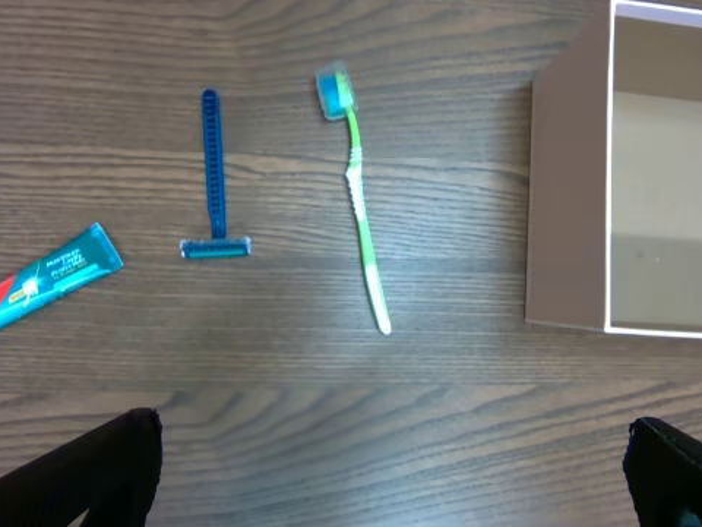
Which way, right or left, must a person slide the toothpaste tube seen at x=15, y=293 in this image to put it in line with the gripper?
Right.
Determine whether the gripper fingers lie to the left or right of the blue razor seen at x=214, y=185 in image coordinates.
Right.
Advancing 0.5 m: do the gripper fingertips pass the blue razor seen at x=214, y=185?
Yes.
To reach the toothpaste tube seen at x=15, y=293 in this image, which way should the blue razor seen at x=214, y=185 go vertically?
Down.
